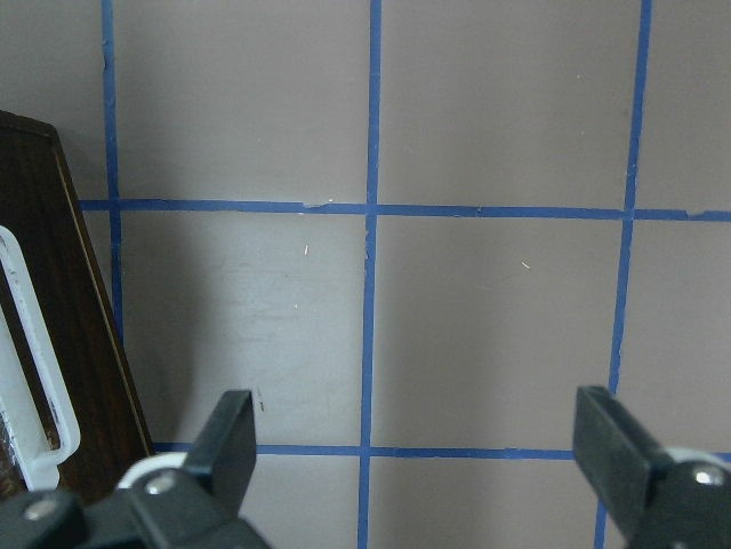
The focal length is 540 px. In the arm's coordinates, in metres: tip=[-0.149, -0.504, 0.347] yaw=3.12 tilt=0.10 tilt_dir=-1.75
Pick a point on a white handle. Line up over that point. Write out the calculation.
White handle: at (37, 458)
Going straight down, the gripper lands at: (390, 276)
Error right in the image ≈ -0.236 m
Error up in the image ≈ -0.099 m
Image right, in the arm's axes = (cos(yaw), sin(yaw)) = (cos(3.12), sin(3.12)) = (-1.000, 0.022)
Image up, in the arm's axes = (-sin(yaw), cos(yaw)) = (-0.022, -1.000)
Move = error right × image right + error up × image up = -0.236 × (-1.000, 0.022) + (-0.099) × (-0.022, -1.000) = (0.238, 0.094) m
New position = tip + move = (-0.149, -0.504) + (0.238, 0.094) = (0.089, -0.410) m
Length of the move = √(0.238² + 0.094²) = 0.256 m
Lined up before moving (within 0.02 m)? 0.256 ≥ 0.02, so no
